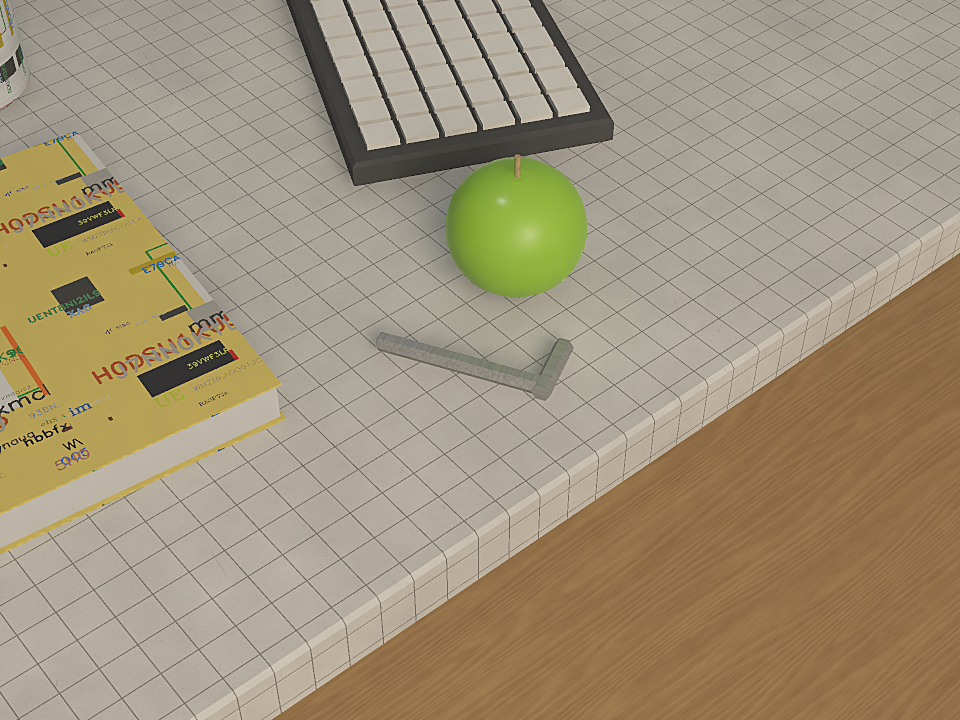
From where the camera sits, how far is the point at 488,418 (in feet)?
2.002

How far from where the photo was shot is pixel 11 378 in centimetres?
59.7

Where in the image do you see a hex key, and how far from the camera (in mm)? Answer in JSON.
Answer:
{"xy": [481, 366], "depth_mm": 621}

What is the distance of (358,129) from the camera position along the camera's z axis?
724mm

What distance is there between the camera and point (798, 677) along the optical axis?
146.7 centimetres

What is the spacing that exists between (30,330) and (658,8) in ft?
1.293

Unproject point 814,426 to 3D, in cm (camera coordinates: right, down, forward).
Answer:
(37.8, 7.5, 170.0)

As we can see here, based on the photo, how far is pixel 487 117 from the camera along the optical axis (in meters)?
0.726

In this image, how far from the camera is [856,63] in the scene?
0.787 metres

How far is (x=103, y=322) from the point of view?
2.033 ft

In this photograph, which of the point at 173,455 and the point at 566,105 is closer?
the point at 173,455

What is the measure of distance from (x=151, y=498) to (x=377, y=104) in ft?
0.809

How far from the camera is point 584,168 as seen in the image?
72.5 cm

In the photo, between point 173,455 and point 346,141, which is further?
point 346,141

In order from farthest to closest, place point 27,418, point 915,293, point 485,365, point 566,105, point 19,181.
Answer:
point 915,293 → point 566,105 → point 19,181 → point 485,365 → point 27,418

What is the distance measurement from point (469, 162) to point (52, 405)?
0.239 m

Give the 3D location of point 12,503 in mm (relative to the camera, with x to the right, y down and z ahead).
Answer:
(-171, 53, 552)

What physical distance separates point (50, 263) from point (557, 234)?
217mm
